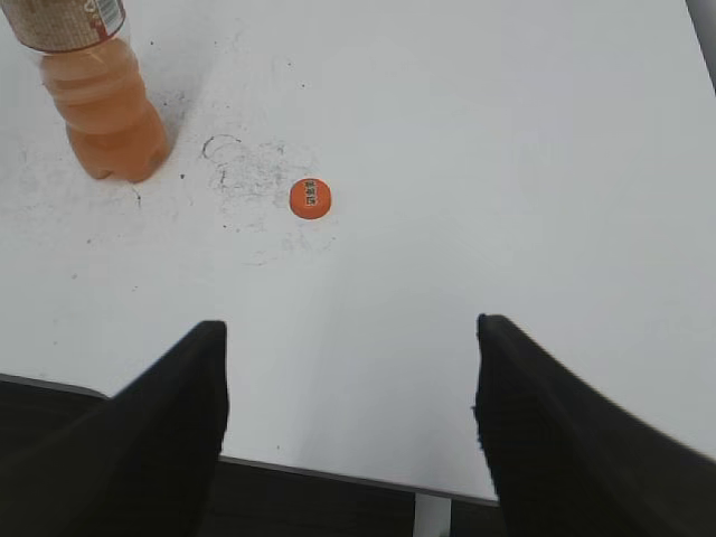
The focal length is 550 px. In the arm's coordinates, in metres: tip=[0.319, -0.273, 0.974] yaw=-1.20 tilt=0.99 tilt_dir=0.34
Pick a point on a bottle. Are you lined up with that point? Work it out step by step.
Bottle: at (93, 81)
Going straight down, the gripper lands at: (328, 499)
Offset right in the image ≈ -0.140 m
Offset up in the image ≈ 0.209 m
Image right, in the arm's axes = (cos(yaw), sin(yaw)) = (cos(-1.20), sin(-1.20)) = (0.362, -0.932)
Image up, in the arm's axes = (-sin(yaw), cos(yaw)) = (0.932, 0.362)
Move = offset right · image right + offset up · image up = -0.140 · (0.362, -0.932) + 0.209 · (0.932, 0.362) = (0.144, 0.206) m
Goal = tip + move = (0.319, -0.273) + (0.144, 0.206) = (0.463, -0.067) m
Length of the move = √(0.144² + 0.206²) = 0.251 m
Lined up (within 0.02 m)? 0.251 ≥ 0.02, so no
